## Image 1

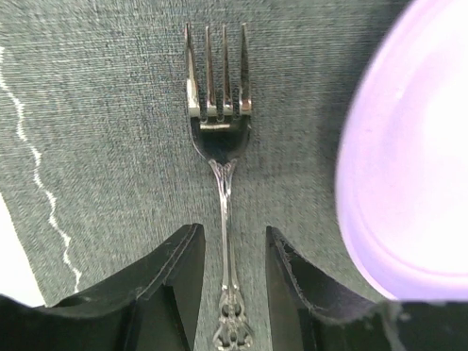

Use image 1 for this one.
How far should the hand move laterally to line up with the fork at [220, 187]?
left: 7 mm
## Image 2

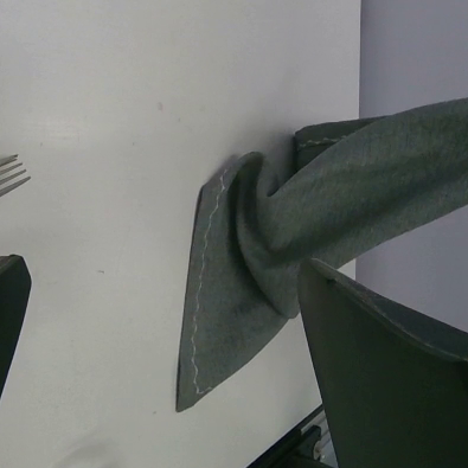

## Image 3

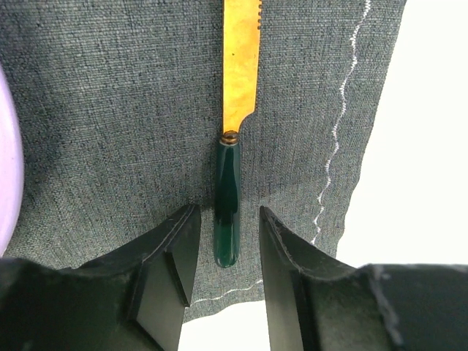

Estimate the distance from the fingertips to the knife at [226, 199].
about 6 mm
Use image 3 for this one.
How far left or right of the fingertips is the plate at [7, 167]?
left: 65 mm
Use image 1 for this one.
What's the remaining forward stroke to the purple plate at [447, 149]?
about 45 mm
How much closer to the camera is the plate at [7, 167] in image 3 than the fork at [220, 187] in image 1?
90 mm
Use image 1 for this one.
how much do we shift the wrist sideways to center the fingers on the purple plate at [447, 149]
right: 101 mm
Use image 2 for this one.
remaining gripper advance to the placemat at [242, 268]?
about 220 mm
